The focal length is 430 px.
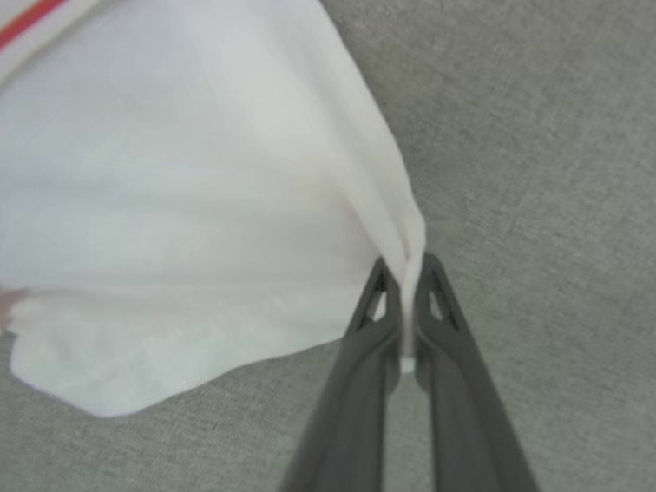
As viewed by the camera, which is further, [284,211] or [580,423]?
[580,423]

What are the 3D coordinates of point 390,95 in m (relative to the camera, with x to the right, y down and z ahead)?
(0.018, -0.043, 0.119)

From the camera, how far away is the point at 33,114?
12.3cm

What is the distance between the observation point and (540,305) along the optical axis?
133 mm

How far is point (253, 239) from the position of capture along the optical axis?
12.6cm

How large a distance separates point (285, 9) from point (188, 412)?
122 mm

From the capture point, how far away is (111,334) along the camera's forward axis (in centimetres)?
13.1

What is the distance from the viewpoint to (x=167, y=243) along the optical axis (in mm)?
127

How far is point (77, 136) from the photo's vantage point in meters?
0.123

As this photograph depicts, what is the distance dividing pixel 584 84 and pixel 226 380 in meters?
0.144

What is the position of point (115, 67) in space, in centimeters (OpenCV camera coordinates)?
(-5.6, -4.8, 12.1)

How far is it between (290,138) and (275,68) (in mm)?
18

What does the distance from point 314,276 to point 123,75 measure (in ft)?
0.243

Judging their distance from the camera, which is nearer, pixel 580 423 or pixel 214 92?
pixel 214 92

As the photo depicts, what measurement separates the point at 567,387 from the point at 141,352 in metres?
0.139

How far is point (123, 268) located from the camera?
13.0 centimetres

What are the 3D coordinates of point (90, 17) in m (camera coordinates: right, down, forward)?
(-0.062, -0.060, 0.120)

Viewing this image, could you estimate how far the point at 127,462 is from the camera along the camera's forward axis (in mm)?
147

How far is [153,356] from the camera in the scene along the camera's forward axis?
0.432 ft

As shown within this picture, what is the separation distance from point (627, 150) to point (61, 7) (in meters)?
0.168
